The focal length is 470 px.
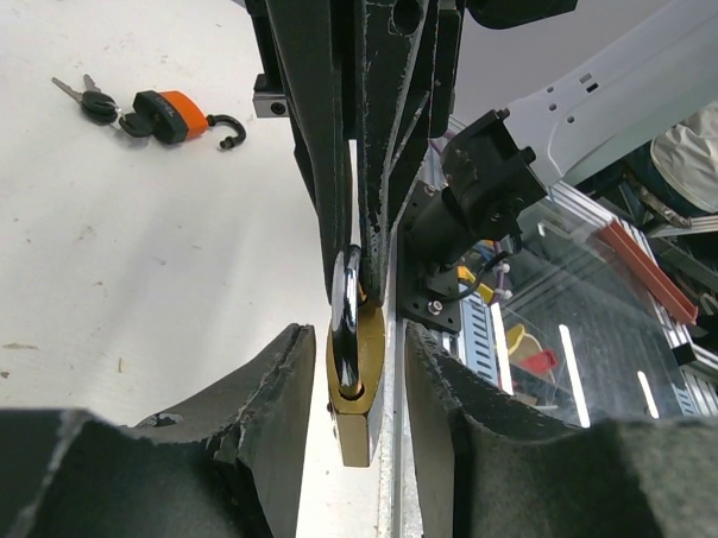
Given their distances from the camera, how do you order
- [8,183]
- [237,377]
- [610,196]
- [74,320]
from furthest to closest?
[610,196], [8,183], [74,320], [237,377]

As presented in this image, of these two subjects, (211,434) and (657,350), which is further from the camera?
(657,350)

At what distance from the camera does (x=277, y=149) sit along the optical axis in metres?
0.455

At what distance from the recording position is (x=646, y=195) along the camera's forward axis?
167.4 centimetres

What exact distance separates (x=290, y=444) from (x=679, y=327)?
0.826 metres

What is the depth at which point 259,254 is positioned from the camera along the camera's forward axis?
0.371 m

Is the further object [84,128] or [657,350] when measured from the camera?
[657,350]

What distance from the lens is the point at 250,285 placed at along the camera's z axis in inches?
13.77

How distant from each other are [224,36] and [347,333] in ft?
1.654

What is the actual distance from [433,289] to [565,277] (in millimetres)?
283

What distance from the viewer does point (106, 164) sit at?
342 mm

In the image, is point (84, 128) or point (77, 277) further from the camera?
point (84, 128)

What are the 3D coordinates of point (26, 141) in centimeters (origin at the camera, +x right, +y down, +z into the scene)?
(-22.8, -8.7, 31.7)

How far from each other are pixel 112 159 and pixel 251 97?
17.6cm

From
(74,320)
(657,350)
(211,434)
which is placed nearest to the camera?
(211,434)

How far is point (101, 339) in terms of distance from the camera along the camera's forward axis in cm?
27.3

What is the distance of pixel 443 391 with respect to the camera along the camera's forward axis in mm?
89

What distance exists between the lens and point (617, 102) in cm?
34.5

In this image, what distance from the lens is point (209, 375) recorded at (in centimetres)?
29.5

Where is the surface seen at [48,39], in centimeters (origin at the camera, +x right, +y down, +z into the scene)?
(-25.3, -18.6, 37.8)

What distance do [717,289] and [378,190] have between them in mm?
3309

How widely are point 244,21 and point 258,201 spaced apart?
280 mm

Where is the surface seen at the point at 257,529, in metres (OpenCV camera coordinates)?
(-0.016, 0.042, 0.074)
